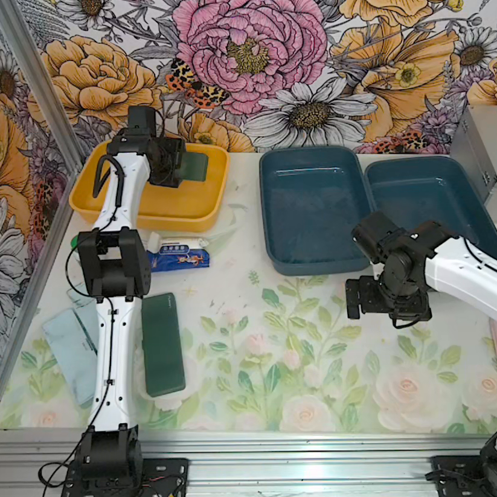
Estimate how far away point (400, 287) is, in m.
0.685
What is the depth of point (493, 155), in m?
1.035
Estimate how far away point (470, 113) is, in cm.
113.4
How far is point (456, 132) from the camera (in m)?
1.211
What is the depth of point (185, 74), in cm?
108.1
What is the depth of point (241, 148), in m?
1.263
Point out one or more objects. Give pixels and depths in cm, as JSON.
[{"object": "small teal plastic tray", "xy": [293, 179], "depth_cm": 117.6}]
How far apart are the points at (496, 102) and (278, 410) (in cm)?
89.0
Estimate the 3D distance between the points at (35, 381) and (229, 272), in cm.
42.0
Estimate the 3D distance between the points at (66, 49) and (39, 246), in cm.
46.1
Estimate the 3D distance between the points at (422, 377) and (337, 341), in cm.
17.1
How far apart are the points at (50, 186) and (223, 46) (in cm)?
55.6
